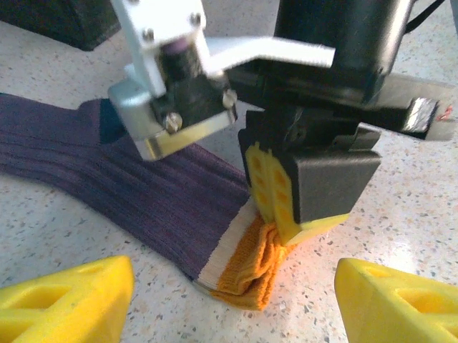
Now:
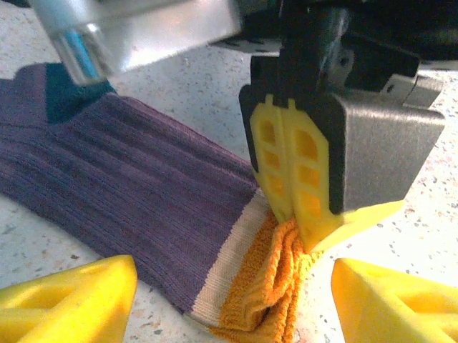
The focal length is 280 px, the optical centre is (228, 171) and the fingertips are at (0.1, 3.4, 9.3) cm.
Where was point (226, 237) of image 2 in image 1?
[226, 229]
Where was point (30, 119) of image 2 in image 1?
[89, 141]
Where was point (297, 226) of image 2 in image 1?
[276, 227]
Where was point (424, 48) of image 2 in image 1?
[358, 117]
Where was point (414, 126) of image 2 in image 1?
[353, 167]
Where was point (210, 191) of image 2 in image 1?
[215, 195]
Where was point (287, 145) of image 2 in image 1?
[268, 176]
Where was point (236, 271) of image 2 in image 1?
[231, 253]
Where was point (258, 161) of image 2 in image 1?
[251, 180]
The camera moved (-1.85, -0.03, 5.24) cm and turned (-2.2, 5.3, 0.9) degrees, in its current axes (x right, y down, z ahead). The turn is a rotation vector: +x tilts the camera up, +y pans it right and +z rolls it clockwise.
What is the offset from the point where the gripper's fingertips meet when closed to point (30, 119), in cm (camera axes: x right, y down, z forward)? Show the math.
Match in image 1: (89, 141)
Lens distortion: small
Corrected for the turn = (89, 141) rotated by (2.2, -5.3, -0.9) degrees = (54, 131)
Parallax in x = 54 - 30 = 24 px
Pixels from centre = 54 - 228 = -174 px
Depth = (focal length * move right - pixels from centre * move ahead) / parallax = (280 * (-1.85) - (-174) * 5.24) / 24 = (-518 - (-911.76)) / 24 = 393.76 / 24 = 16.4 cm
Right of the camera ~ -11.8 cm
Down from the camera ~ -3.1 cm
Offset = (right, down, depth) - fingertips = (-11.8, -3.1, 16.4) - (0.1, 3.4, 9.3) = (-11.9, -6.5, 7.1) cm
Would closing now pinch that exact spot? no
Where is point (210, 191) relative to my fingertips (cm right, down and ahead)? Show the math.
Match in image 1: (215, 195)
Lens distortion: small
Corrected for the turn = (215, 195) rotated by (2.2, -5.3, -0.9) degrees = (189, 185)
Parallax in x = 189 - 210 = -21 px
Pixels from centre = 189 - 228 = -39 px
Depth = (focal length * move right - pixels from centre * move ahead) / parallax = (280 * (-1.85) - (-39) * 5.24) / (-21) = (-518 - (-204.36)) / (-21) = -313.64 / (-21) = 14.9 cm
Right of the camera = (x - centre x) * depth / focal length = (210 - 228) * 14.9 / 280 = -1.0 cm
Down from the camera = (y - centre y) * depth / focal length = (191 - 171) * 14.9 / 280 = 1.1 cm
Offset = (right, down, depth) - fingertips = (-1.0, 1.1, 14.9) - (0.1, 3.4, 9.3) = (-1.1, -2.3, 5.6) cm
Would closing now pinch that exact spot? no
